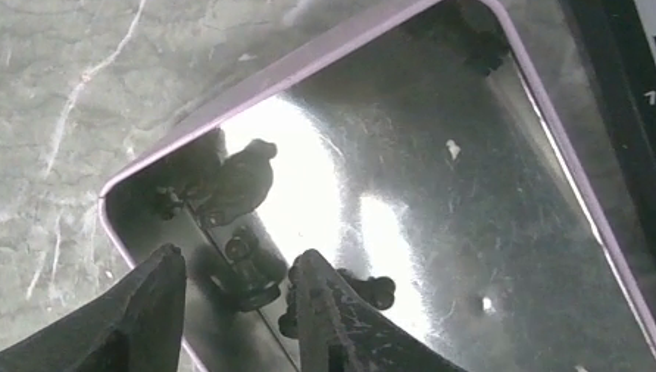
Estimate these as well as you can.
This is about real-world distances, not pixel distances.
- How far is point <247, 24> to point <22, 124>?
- 3.6 inches
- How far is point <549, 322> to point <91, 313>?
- 6.5 inches
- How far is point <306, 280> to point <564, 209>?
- 4.5 inches
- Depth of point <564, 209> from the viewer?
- 8.0 inches
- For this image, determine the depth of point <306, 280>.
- 4.7 inches
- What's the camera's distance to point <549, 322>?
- 8.6 inches
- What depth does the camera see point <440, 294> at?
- 8.6 inches
